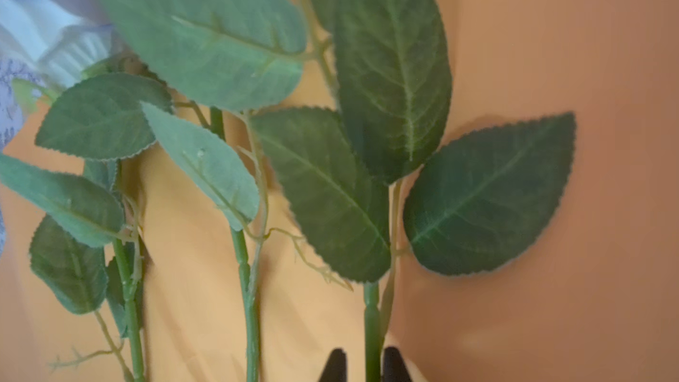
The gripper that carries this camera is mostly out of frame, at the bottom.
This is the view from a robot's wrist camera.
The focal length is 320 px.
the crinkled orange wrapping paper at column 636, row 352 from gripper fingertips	0.071 metres
